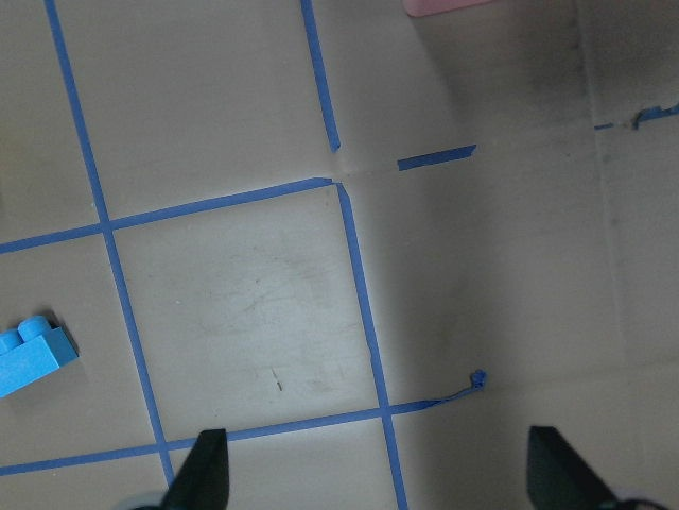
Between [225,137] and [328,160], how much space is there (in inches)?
3.98

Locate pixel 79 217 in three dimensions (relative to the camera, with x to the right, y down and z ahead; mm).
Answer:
(-262, -40, 490)

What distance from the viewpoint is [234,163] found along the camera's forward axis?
18.64 inches

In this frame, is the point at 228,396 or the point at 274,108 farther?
the point at 228,396

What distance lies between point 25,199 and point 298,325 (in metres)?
0.300

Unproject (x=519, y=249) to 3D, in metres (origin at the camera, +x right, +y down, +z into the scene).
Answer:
(0.168, -0.008, 0.468)

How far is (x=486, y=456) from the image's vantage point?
49.8cm

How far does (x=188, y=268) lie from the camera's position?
0.491 m

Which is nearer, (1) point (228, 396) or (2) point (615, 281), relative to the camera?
(2) point (615, 281)

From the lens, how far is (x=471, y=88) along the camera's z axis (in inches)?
17.75

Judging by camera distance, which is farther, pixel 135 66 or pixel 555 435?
pixel 135 66

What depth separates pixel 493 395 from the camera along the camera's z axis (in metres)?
0.489

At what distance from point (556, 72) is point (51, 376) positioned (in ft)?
1.910

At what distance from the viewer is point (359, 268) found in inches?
18.90

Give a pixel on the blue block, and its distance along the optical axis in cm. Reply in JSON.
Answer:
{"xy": [31, 359], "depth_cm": 47.9}

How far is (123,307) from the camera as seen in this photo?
1.641ft

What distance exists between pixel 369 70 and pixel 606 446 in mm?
433

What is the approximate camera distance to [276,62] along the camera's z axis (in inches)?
18.05
